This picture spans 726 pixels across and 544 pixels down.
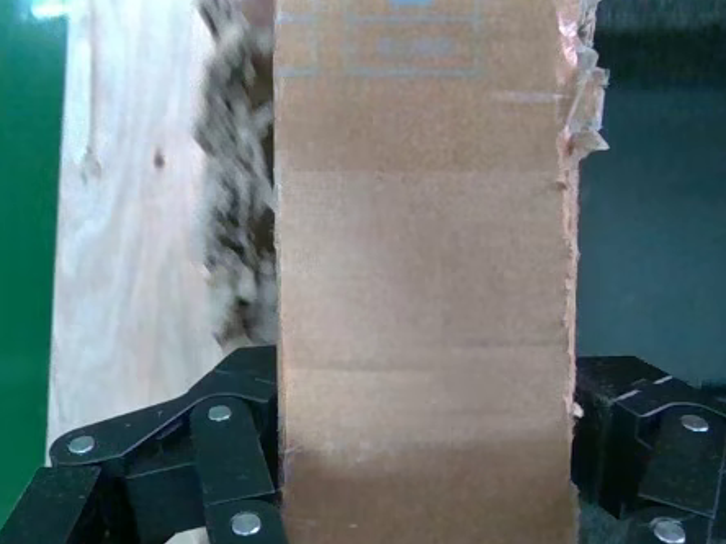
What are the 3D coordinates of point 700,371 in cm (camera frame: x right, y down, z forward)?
(19.0, 5.6, 39.6)

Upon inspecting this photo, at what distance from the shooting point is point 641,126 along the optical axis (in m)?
0.398

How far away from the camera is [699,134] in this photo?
1.300 feet

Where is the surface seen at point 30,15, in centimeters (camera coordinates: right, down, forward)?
(-19.4, -14.9, 41.9)

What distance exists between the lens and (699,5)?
31.8 cm

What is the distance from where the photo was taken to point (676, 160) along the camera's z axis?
397 mm

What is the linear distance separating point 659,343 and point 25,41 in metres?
0.404

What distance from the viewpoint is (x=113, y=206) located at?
416 millimetres

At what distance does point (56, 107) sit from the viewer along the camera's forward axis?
1.379 ft

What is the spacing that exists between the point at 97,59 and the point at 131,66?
22 millimetres

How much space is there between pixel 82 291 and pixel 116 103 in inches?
4.40

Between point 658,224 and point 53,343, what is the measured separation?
1.184ft

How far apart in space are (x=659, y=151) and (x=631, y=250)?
0.188 feet

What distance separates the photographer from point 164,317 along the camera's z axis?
0.413 metres

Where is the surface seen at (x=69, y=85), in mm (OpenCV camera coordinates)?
(-171, -108, 417)

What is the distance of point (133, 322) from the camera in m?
0.417

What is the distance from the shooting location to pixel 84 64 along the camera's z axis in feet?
1.361
